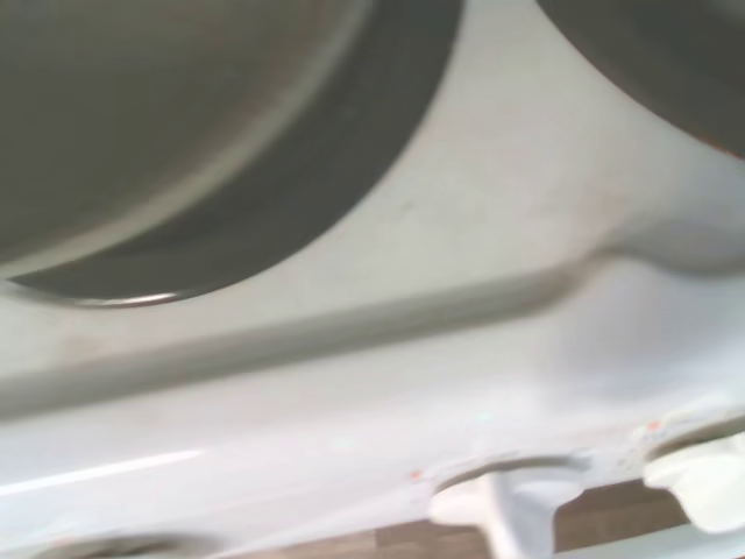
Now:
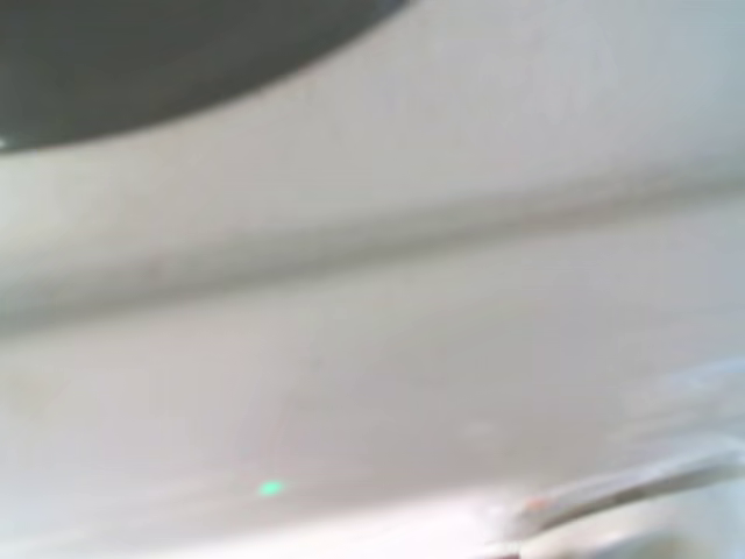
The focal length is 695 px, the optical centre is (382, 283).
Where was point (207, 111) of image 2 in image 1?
[220, 283]
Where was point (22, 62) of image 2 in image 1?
[138, 269]
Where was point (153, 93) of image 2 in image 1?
[195, 278]
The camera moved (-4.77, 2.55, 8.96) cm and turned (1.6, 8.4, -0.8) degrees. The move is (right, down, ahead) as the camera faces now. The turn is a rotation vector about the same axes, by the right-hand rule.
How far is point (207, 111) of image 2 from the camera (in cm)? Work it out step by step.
In image 1: (220, 283)
Lens distortion: small
Without the rotation = (220, 283) rotated by (-1.6, -8.4, 0.8) degrees = (108, 300)
Shift in y = 300 − 111 = 189 px
Pixels from centre = 300 − 283 = 17 px
Depth = (focal length × move down − pixels from centre × move ahead) / shift = (695 × 2.55 − 17 × 8.96) / 189 = (1772.25 − 152.32) / 189 = 1619.93 / 189 = 8.6 cm
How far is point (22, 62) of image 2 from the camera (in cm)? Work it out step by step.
In image 1: (138, 269)
Lens distortion: small
Without the rotation = (138, 269) rotated by (-1.6, -8.4, 0.8) degrees = (17, 284)
Shift in y = 284 − 62 = 222 px
Pixels from centre = 284 − 283 = 1 px
Depth = (focal length × move down − pixels from centre × move ahead) / shift = (695 × 2.55 − 1 × 8.96) / 222 = (1772.25 − 8.96) / 222 = 1763.29 / 222 = 7.9 cm
